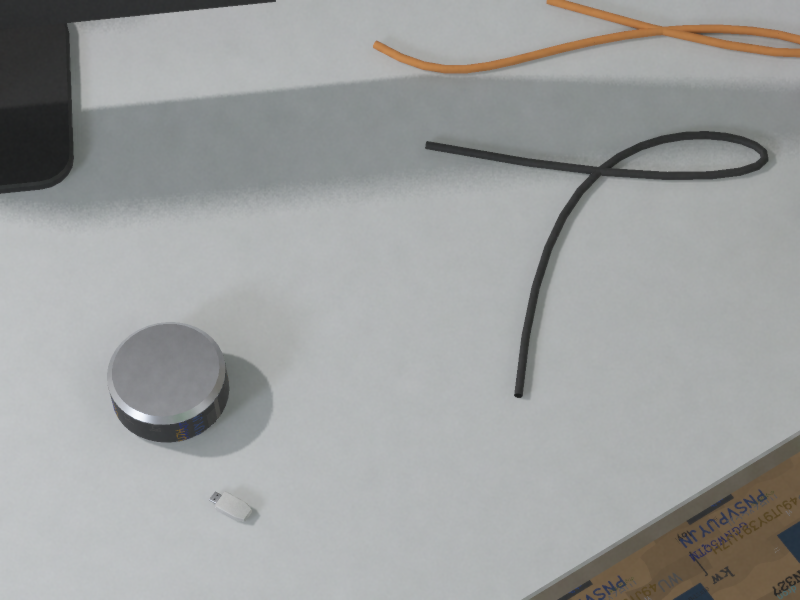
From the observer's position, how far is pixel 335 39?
2451 mm

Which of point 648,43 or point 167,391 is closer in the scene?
point 167,391

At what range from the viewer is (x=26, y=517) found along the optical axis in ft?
7.348

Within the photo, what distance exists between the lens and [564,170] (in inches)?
93.29

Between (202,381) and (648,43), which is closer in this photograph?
(202,381)

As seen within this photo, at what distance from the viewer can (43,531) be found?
223.3cm

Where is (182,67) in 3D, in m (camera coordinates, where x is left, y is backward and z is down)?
(0.168, -2.444, -0.179)

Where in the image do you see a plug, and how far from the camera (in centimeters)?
(231, 506), 222.7 centimeters

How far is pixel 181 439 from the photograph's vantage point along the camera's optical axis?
225.9cm

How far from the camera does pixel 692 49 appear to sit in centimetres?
242.6

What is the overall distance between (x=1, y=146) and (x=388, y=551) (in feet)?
1.496

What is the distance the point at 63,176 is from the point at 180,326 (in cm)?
18.5

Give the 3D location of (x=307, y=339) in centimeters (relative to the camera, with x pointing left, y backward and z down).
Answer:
(6.7, -230.6, 2.9)

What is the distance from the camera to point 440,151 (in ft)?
7.828

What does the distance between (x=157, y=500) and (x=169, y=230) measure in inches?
9.02

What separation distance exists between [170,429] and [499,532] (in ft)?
0.802

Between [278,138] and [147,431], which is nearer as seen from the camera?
[147,431]

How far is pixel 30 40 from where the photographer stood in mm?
2454
